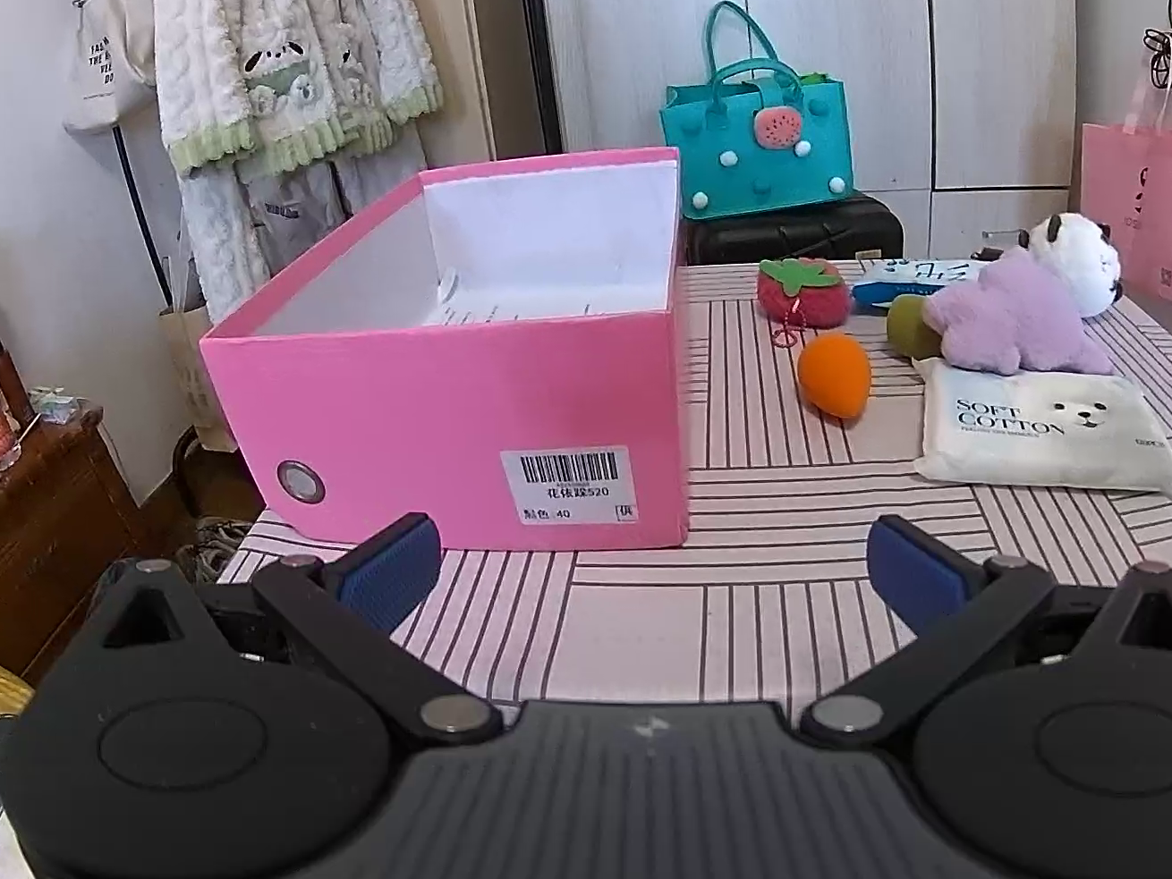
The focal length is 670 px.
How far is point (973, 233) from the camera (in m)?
1.203
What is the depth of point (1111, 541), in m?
0.228
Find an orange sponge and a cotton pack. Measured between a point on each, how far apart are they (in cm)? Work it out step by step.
Orange sponge: at (834, 367), depth ≈ 32.2 cm
Cotton pack: at (1028, 428), depth ≈ 27.4 cm
Difference in the image plane ≈ 8.9 cm
Depth difference = 32.2 - 27.4 = 4.8 cm
Straight-line distance = sqrt(difference in the image plane^2 + depth difference^2) = sqrt(8.9^2 + 4.8^2) = 10.1 cm
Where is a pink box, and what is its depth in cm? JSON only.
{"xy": [471, 356], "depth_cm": 22.0}
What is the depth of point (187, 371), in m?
1.175
